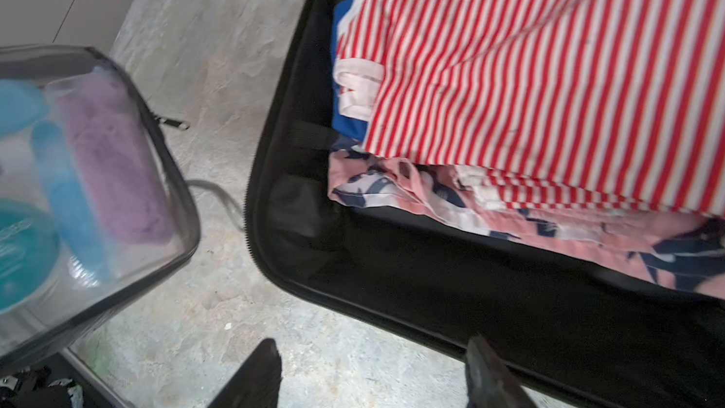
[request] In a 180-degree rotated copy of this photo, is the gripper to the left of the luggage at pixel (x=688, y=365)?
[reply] no
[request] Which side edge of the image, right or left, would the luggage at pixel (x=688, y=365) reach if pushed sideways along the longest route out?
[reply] left
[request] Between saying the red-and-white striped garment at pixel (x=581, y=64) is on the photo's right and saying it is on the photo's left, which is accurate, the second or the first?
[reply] the first
